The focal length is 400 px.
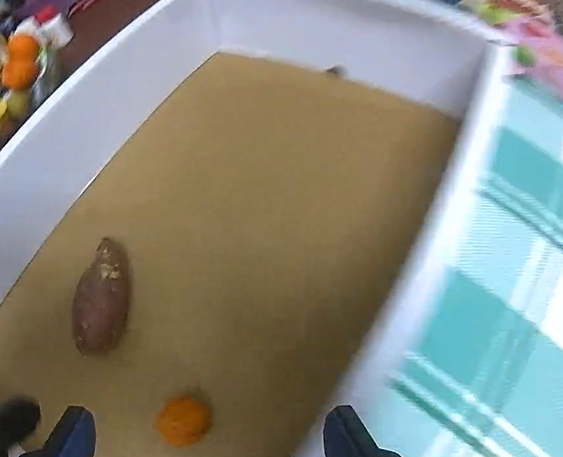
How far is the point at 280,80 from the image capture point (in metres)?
0.389

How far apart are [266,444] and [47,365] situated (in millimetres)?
181

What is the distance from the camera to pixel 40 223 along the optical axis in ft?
1.014

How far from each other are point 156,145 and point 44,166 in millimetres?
107

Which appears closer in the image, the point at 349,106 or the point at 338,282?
the point at 338,282

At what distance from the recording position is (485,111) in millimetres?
221

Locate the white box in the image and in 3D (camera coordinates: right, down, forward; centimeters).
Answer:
(410, 277), at (5.8, 1.9, 17.1)

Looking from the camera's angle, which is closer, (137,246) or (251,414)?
(251,414)

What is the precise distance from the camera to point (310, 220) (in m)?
0.302

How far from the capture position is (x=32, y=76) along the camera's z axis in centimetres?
52.8

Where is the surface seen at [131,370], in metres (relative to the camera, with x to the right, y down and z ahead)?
(-0.104, 0.098, 0.254)

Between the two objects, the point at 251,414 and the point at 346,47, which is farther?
the point at 346,47

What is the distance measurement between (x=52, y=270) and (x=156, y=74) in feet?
0.699

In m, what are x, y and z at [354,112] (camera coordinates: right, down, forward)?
(0.069, -0.106, 0.355)

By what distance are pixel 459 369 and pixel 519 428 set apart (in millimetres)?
63

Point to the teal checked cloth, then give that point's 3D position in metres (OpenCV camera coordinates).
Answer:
(528, 355), at (0.180, 0.078, 0.238)

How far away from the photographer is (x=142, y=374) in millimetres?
252

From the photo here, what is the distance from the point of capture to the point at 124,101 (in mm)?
346

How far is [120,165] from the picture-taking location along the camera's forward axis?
0.354 meters
